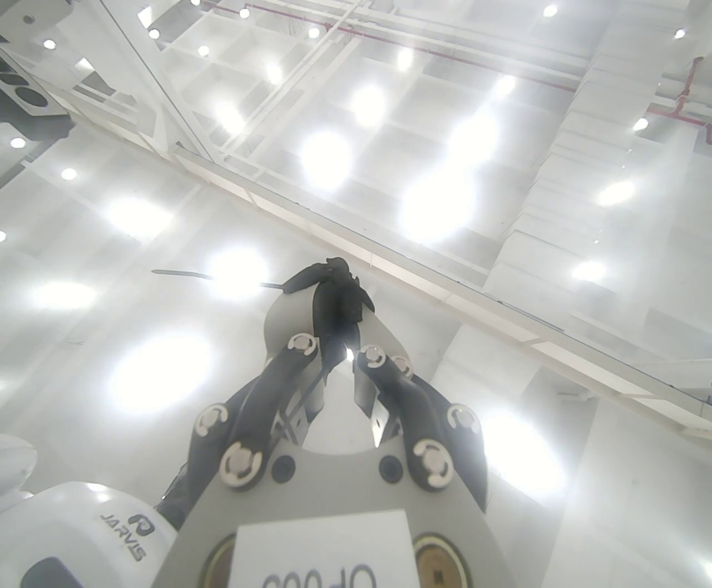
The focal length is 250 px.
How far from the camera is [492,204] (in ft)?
11.369

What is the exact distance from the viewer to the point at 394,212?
354.6 cm

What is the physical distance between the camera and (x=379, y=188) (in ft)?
12.178

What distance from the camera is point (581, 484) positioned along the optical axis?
8.375 feet

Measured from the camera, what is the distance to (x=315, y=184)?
3.454 m

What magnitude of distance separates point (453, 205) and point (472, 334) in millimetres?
1748

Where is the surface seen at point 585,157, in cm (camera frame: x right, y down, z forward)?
(283.6, -156.5, 289.5)

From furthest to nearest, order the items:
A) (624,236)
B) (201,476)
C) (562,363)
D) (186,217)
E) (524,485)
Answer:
(186,217) > (624,236) > (524,485) > (562,363) > (201,476)

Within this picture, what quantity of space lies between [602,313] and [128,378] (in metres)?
5.858

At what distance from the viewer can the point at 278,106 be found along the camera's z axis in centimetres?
368.4

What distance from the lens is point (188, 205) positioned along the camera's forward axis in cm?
398.5

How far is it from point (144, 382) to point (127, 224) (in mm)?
2524

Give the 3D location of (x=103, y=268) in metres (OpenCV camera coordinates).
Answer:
(-3.750, -0.369, 3.900)

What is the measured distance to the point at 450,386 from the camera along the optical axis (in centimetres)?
257.6

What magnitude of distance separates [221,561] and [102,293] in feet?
16.687

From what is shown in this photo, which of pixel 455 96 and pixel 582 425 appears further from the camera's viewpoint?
pixel 455 96

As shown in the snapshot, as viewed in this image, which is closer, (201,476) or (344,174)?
(201,476)
